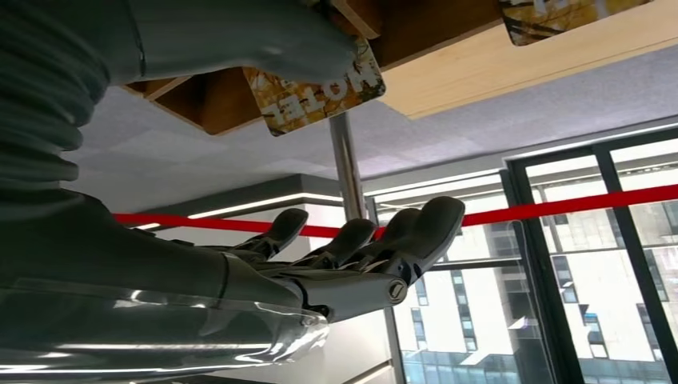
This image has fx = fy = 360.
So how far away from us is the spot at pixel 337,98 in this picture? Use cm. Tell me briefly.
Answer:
From the viewpoint of this photo, the spot at pixel 337,98 is 13.0 cm away.
